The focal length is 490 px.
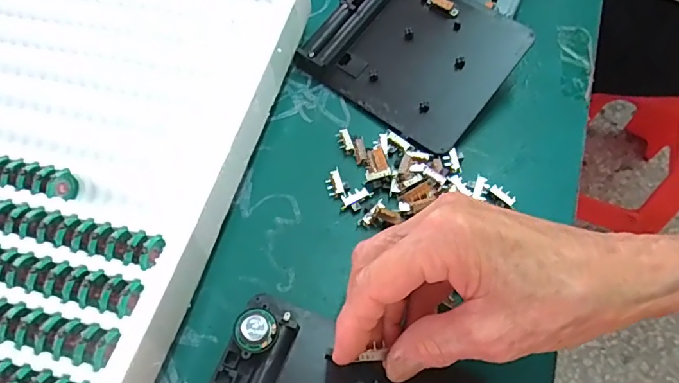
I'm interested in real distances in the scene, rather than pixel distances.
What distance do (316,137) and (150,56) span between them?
0.426ft

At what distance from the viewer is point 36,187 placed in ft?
0.88

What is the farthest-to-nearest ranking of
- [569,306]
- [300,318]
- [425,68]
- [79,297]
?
1. [425,68]
2. [300,318]
3. [79,297]
4. [569,306]

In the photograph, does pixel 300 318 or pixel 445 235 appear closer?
pixel 445 235

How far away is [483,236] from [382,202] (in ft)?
0.38

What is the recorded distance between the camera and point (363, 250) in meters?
0.23

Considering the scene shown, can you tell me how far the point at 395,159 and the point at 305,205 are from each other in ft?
0.21

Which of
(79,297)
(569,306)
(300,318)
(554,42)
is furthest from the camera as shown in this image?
(554,42)

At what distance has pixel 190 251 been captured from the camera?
243 millimetres

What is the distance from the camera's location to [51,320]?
9.10 inches

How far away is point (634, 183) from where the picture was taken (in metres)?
1.23

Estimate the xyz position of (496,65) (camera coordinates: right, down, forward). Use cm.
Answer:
(10.6, -8.5, 32.9)

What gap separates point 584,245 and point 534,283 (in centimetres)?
2.7

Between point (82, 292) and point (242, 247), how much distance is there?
85mm

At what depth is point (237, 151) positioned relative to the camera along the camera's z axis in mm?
278

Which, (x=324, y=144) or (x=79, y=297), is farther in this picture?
(x=324, y=144)

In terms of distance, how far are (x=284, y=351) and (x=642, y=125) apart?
4.373 ft

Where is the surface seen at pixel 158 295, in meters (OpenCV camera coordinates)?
(-0.084, 0.048, 0.226)

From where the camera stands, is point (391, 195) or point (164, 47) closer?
point (391, 195)

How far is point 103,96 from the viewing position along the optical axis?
32.3cm

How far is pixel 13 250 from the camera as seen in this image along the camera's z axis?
0.822ft

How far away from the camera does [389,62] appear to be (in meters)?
0.35

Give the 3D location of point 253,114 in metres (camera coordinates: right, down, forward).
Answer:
(-0.051, -0.046, 0.291)
